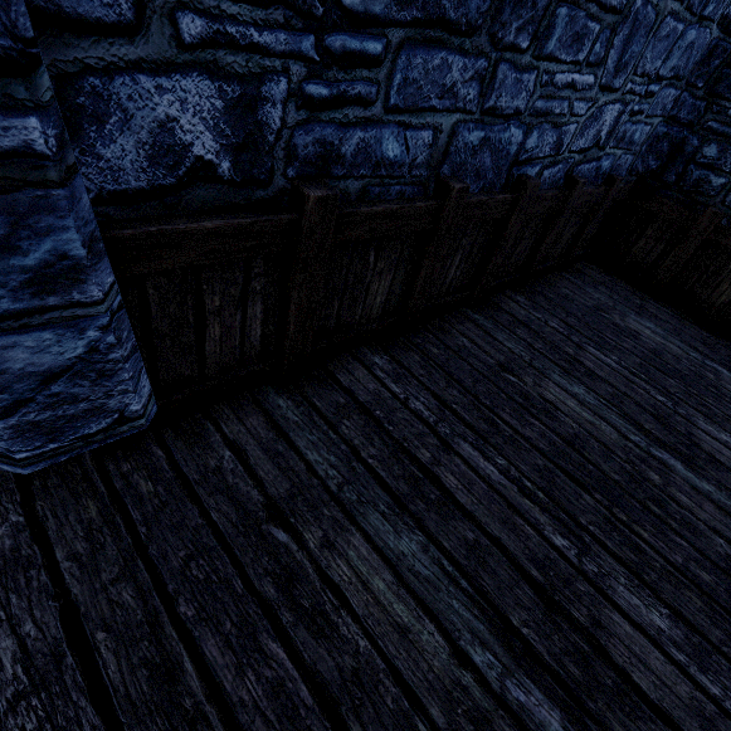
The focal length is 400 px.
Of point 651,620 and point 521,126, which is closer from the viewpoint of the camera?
point 651,620

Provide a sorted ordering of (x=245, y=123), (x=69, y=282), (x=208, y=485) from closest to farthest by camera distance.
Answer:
(x=69, y=282) < (x=245, y=123) < (x=208, y=485)

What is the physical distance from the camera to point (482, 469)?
2258 millimetres

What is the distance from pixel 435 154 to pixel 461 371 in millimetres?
1416

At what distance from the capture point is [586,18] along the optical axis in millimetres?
2286

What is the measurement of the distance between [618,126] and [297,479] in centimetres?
405

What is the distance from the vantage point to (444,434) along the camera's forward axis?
7.83 feet

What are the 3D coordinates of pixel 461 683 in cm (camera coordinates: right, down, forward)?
(36, 119, 149)

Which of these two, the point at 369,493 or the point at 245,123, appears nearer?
the point at 245,123

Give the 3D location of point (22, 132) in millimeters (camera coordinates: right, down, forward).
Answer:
(-742, -505, 902)

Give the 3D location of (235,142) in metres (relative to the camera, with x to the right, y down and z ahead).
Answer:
(-0.46, -0.79, 1.45)

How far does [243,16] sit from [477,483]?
218 cm

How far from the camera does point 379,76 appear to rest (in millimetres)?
1655

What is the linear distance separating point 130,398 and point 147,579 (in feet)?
2.20

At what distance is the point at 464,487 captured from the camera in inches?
84.3

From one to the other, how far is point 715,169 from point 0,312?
252 inches

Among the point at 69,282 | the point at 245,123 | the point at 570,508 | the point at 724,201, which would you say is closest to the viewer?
the point at 69,282

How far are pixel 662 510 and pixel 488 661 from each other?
155 centimetres

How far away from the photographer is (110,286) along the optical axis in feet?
4.25

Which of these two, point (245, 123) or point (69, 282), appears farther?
point (245, 123)

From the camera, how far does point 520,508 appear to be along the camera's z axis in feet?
6.98

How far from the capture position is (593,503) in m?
2.26

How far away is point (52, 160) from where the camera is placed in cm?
97
